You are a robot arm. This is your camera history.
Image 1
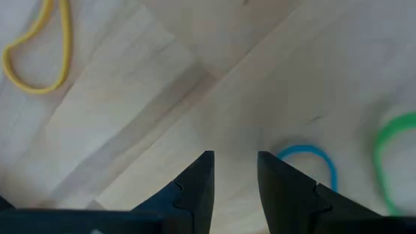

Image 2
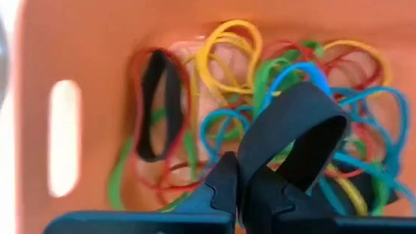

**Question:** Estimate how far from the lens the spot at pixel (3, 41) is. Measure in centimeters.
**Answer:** 16

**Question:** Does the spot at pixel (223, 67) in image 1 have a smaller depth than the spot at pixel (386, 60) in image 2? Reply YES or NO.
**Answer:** YES

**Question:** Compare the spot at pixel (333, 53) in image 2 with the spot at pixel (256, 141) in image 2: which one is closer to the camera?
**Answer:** spot at pixel (256, 141) in image 2

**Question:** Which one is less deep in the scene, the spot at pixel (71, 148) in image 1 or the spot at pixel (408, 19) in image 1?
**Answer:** spot at pixel (408, 19) in image 1

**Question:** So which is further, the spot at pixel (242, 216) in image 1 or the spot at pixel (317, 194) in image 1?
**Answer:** spot at pixel (242, 216) in image 1

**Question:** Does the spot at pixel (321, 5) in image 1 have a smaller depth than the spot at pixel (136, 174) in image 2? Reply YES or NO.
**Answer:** YES

